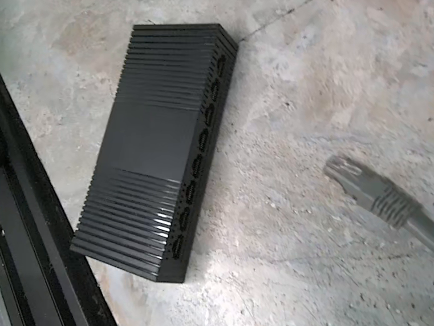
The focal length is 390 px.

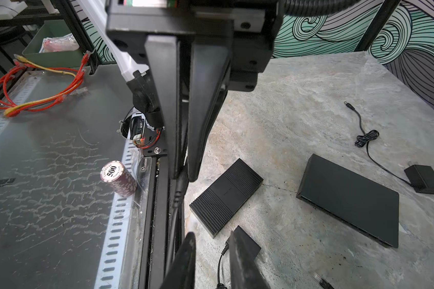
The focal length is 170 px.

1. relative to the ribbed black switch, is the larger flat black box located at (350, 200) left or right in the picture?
right
